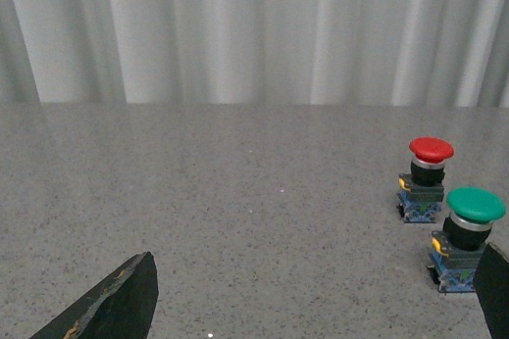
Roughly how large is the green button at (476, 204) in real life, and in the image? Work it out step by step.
Real size ~ 3.7 cm
Edges: (449, 204), (504, 204)
Apparent size = 504 - 449 = 55 px
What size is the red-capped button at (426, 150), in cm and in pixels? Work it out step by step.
Real size ~ 3.6 cm
Edges: (411, 150), (453, 150)
Apparent size = 453 - 411 = 42 px
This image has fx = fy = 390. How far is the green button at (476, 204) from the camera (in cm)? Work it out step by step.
Depth = focal length * real size / apparent size = 390 * 3.7 / 55 = 26.2 cm
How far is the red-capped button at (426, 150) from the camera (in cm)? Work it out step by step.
Depth = focal length * real size / apparent size = 390 * 3.6 / 42 = 33.4 cm
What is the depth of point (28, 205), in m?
0.399
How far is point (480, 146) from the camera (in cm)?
53.7
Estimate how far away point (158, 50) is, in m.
0.647
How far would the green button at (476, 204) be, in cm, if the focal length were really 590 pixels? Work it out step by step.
Depth = focal length * real size / apparent size = 590 * 3.7 / 55 = 39.7 cm
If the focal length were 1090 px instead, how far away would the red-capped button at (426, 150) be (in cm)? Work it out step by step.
Depth = focal length * real size / apparent size = 1090 * 3.6 / 42 = 93.4 cm
